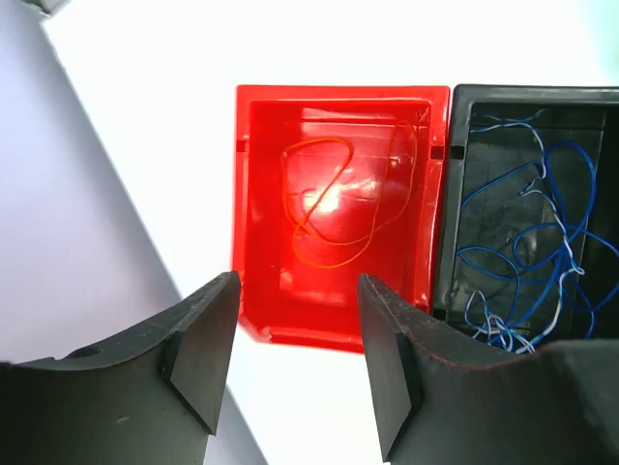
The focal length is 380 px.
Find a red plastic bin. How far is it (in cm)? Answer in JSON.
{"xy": [297, 302], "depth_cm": 31.1}
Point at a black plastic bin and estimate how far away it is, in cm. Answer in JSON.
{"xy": [551, 118], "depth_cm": 25.4}
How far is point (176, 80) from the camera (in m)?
0.31
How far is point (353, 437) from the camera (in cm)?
32.2
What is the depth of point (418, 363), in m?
0.07
